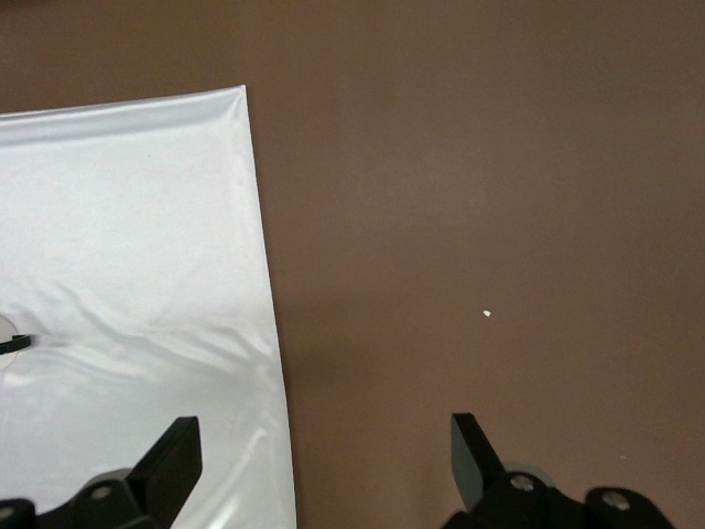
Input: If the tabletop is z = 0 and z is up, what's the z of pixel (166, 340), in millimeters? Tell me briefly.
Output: It's 0 millimeters up.
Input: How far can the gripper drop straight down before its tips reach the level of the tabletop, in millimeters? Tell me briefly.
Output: The drop is 451 millimeters.
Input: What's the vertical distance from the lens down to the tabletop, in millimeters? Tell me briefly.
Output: The camera is at 610 millimeters.
